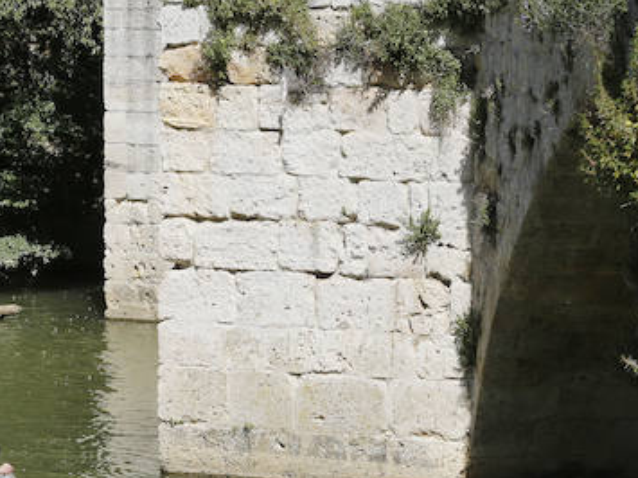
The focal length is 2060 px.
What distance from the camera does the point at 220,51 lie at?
14754mm

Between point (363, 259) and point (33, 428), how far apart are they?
15.1 feet

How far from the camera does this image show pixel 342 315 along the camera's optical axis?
48.4 feet

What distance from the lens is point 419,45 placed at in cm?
1442

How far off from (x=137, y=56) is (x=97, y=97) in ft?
12.2

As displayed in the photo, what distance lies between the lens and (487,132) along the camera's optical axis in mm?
14078

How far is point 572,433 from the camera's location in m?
15.1

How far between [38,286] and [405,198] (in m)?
13.0

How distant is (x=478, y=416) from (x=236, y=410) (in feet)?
5.85

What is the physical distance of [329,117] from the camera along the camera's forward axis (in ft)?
48.4

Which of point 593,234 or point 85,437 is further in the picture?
point 85,437

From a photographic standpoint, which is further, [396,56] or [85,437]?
[85,437]

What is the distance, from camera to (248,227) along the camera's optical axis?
587 inches

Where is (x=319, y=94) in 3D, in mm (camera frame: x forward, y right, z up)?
(14741, 1, 1037)

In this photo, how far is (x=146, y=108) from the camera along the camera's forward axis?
23.5 metres

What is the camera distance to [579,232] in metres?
13.2

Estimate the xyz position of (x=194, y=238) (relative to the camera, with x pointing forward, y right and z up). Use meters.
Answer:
(15.01, -0.90, 0.01)

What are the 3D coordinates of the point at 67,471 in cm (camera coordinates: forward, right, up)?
(1629, -199, -184)

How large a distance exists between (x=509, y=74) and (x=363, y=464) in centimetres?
319

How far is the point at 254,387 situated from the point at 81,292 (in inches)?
459
